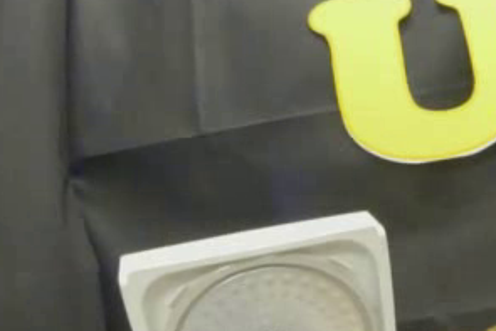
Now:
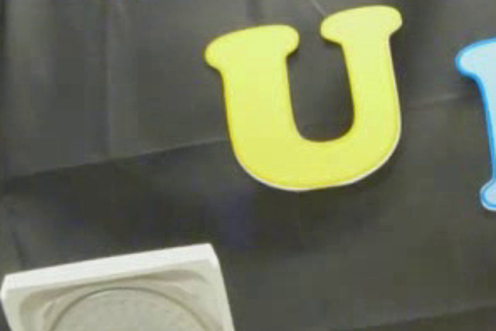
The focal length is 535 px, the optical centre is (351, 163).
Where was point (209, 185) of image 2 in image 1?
[313, 160]
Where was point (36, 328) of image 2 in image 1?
[161, 315]
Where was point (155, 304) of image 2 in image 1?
[308, 283]
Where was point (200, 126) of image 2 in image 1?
[304, 96]
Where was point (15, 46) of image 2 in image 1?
[86, 17]
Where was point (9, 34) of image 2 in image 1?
[77, 5]
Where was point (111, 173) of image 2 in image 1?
[202, 149]
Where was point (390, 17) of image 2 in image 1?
out of view
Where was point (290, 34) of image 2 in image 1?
out of view
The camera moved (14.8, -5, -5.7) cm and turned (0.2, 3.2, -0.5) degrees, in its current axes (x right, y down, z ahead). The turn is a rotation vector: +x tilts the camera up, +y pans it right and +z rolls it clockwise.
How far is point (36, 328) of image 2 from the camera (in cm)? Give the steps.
Same point in image 1: (161, 315)
Lens distortion: too large to triangulate
Depth ≈ 48.7 cm
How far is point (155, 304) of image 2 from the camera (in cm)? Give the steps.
Same point in image 1: (308, 283)
Lens distortion: too large to triangulate
Depth ≈ 55.0 cm
